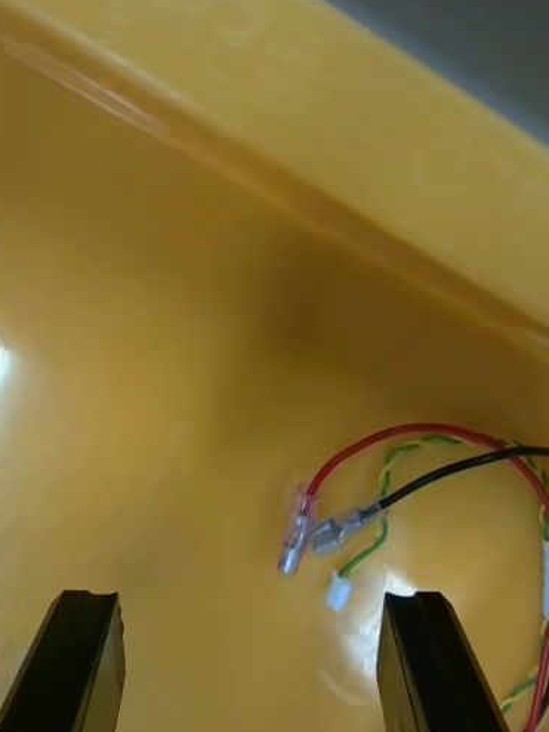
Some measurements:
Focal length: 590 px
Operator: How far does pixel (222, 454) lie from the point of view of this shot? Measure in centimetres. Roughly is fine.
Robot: 14 centimetres
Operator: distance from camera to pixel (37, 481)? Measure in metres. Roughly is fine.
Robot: 0.14 metres
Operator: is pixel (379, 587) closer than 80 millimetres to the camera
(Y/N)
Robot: N
